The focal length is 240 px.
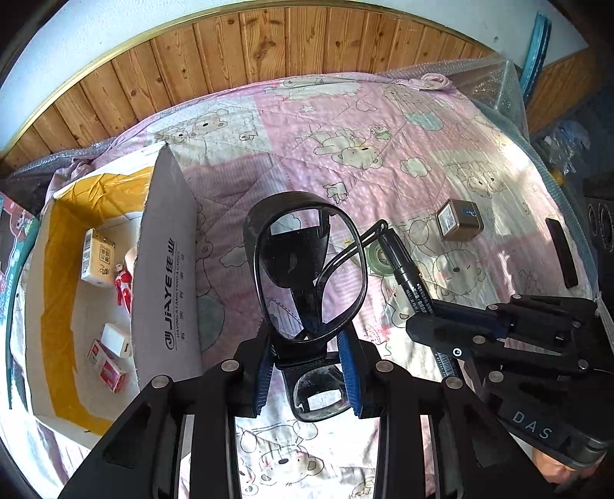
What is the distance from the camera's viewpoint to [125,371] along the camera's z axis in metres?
0.211

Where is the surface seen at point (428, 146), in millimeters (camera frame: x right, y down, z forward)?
(237, -220, 375)

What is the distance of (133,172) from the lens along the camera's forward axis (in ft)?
0.714

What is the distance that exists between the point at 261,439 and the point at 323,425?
0.069 meters

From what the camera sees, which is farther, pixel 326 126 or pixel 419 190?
pixel 326 126

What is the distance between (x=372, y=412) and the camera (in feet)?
0.215

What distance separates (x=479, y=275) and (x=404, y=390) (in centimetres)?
30.4

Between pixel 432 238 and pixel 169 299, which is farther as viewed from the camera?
pixel 432 238

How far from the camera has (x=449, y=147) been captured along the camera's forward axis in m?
0.383

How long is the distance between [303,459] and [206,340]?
17.4cm

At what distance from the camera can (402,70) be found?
1.492 ft

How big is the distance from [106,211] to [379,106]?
557 mm

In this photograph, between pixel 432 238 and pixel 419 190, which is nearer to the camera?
pixel 432 238

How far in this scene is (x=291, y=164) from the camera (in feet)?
1.105

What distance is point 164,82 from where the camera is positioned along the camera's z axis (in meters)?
0.327

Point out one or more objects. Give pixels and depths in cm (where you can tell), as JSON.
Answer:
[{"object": "flat black bar", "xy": [561, 251]}, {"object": "small yellow-white carton", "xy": [96, 255]}, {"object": "red-white packet", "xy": [109, 370]}, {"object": "pink bear-print quilt", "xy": [384, 127], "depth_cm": 39.1}, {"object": "cardboard box", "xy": [169, 269], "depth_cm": 19.5}, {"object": "white block", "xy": [115, 340], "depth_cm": 20.8}]

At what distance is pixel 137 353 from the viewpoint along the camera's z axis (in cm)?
12.0

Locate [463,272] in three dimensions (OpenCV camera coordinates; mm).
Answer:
(219, 17, 277)
